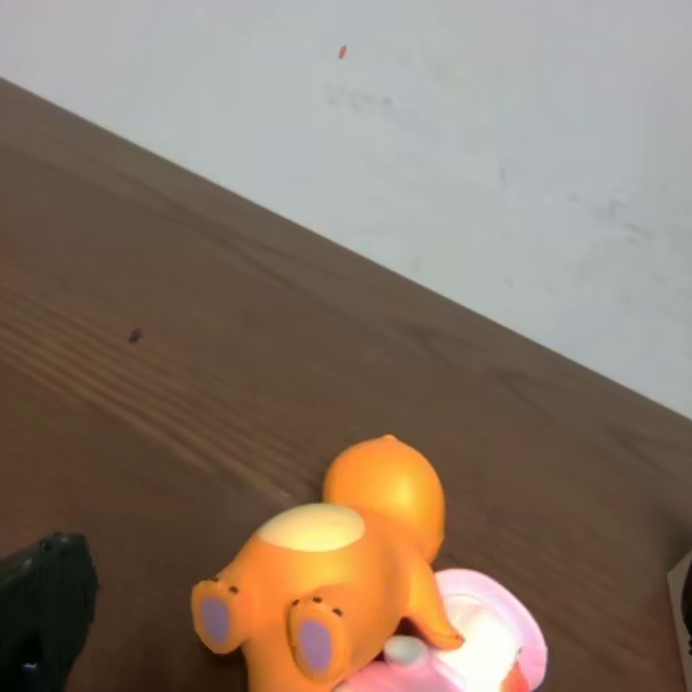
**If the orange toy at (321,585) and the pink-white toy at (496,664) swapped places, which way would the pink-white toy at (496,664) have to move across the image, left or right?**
left

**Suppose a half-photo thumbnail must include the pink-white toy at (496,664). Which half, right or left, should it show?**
right

